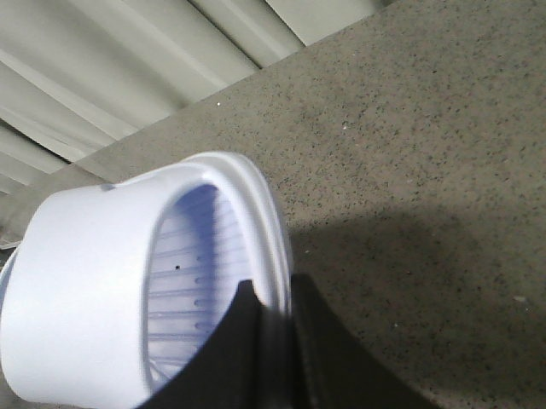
At what distance from the camera does the surface at (19, 161) appear? Tell me briefly.
Answer: The camera is separated from the surface at (19, 161) by 38.9 in.
Say how far the surface at (19, 161) is from the surface at (485, 175). Tell me briefly.
Answer: Measured in 3D, the distance from the surface at (19, 161) to the surface at (485, 175) is 40.8 in.
From the surface at (171, 226), how far is the surface at (457, 176)? Tell me briefly.
Answer: The distance from the surface at (171, 226) to the surface at (457, 176) is 7.6 in.
distance from camera to the surface at (93, 324)? Tell me briefly.
Answer: The surface at (93, 324) is at a depth of 4.6 in.
